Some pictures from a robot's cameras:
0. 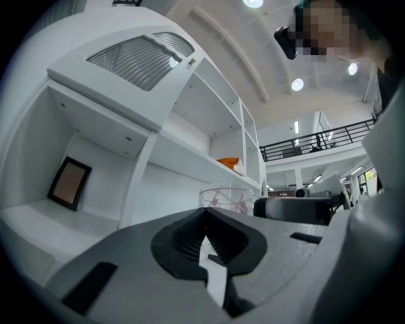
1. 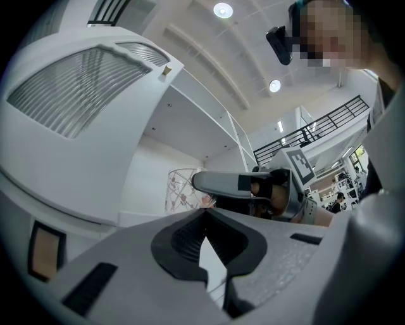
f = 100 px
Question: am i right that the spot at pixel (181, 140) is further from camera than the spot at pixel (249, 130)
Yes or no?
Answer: No

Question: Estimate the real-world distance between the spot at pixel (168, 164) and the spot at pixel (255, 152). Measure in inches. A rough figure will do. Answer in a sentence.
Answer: It's about 178in.

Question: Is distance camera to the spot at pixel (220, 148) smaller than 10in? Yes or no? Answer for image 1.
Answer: No

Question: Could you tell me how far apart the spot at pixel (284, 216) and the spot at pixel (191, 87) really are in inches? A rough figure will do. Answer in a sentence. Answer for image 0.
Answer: They're about 19in apart.

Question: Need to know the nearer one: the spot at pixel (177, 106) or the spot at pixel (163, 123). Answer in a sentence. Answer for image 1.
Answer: The spot at pixel (177, 106) is closer.

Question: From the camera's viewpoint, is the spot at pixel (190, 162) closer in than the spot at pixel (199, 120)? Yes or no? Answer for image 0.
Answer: Yes

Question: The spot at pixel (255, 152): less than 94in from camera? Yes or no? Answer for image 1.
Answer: No

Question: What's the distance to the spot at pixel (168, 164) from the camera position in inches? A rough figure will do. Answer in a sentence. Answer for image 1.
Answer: The depth is 16in.

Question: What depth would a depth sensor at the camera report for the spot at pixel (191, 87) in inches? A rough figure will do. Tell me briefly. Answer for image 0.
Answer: Maybe 14in.

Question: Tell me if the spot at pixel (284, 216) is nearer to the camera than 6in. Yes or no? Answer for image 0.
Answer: Yes

